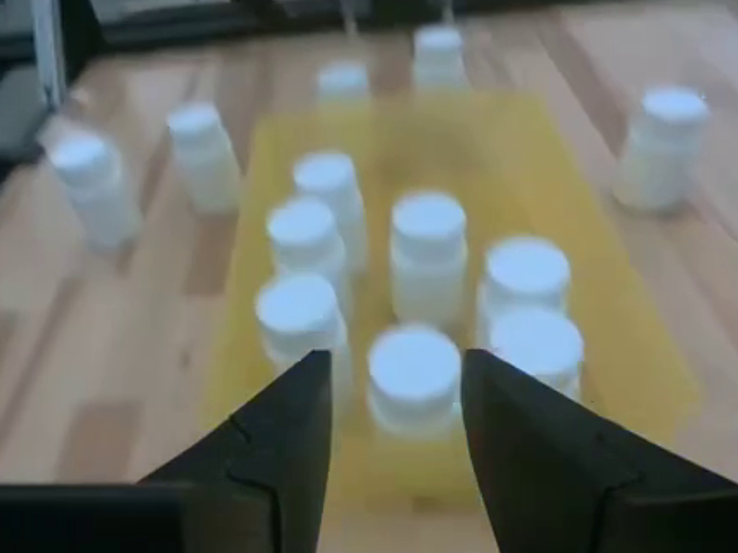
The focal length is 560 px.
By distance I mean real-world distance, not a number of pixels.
spatial distance pixel <560, 206> to pixel <351, 222>: 12 centimeters.
pixel <209, 353> camera depth: 32 centimeters.
pixel <351, 222> depth value: 32 centimeters.
camera-to-pixel <365, 308> distance: 33 centimeters.
distance from camera to pixel <737, 35>: 55 centimeters.
pixel <403, 270> distance to camera: 28 centimeters.
